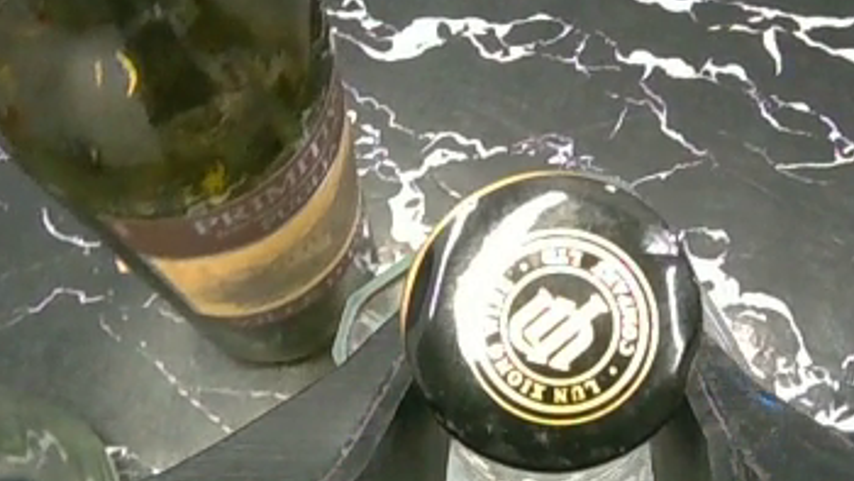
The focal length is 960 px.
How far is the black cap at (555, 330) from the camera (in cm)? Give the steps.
Actual size ~ 3.0 cm
Endpoints: (501, 185), (604, 459)
Size in pixels = sqrt((604 - 501)**2 + (459 - 185)**2) = 293 px
Depth = focal length * actual size / size in pixels = 960 * 3.0 / 293 = 9.8 cm
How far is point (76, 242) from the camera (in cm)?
36.7
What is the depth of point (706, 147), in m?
0.411
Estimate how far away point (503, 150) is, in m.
0.400
